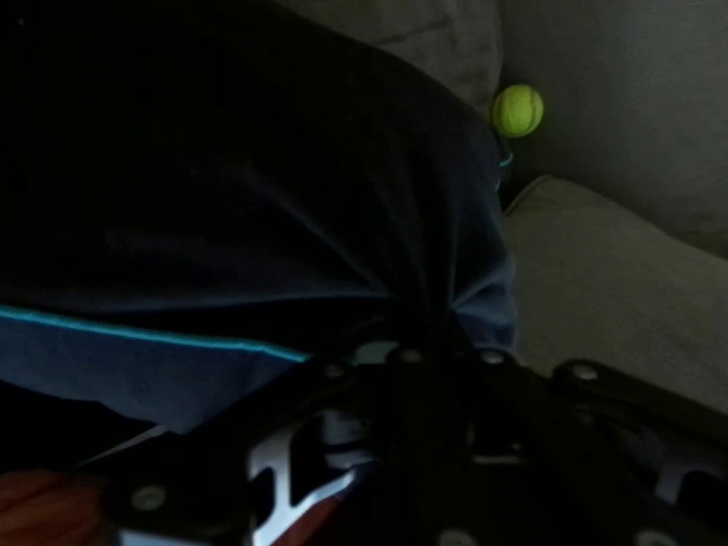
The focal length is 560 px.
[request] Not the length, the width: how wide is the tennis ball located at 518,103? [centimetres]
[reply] 6.0
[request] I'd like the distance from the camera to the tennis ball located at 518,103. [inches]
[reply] 26.9
